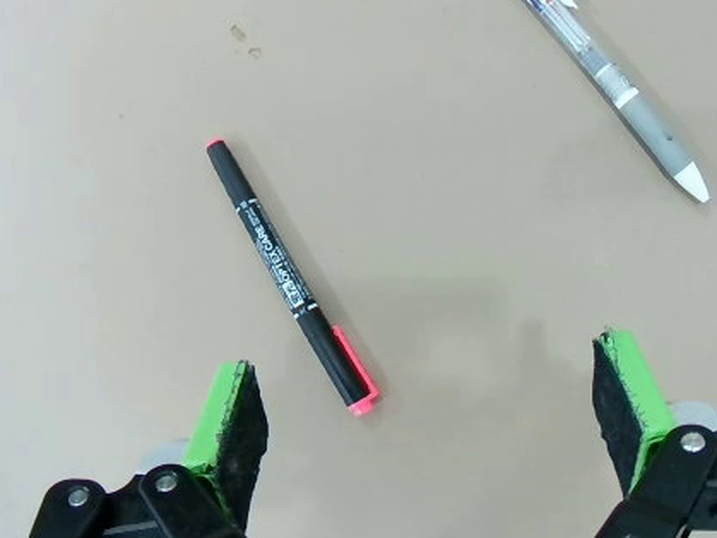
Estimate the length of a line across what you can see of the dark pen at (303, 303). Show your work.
True size ≈ 13.1 cm
Endpoints: (207, 147), (370, 410)
Apparent size = √((370 − 207)² + (410 − 147)²) = 309 px
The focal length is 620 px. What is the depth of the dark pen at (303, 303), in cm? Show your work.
Depth = focal length × true size ÷ apparent size = 620 × 13.1 ÷ 309 = 26.3 cm
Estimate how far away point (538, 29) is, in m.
0.250
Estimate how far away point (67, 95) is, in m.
0.289
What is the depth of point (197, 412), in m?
0.259
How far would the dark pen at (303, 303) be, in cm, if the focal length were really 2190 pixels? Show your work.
Depth = focal length × true size ÷ apparent size = 2190 × 13.1 ÷ 309 = 92.8 cm
